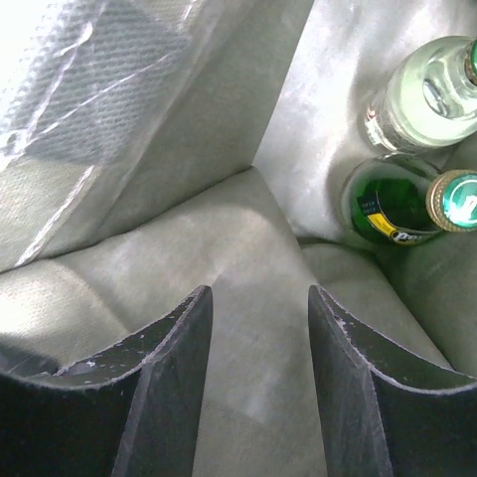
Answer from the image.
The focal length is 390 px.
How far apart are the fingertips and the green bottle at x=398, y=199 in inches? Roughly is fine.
4 inches.
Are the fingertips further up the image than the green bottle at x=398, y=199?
No.
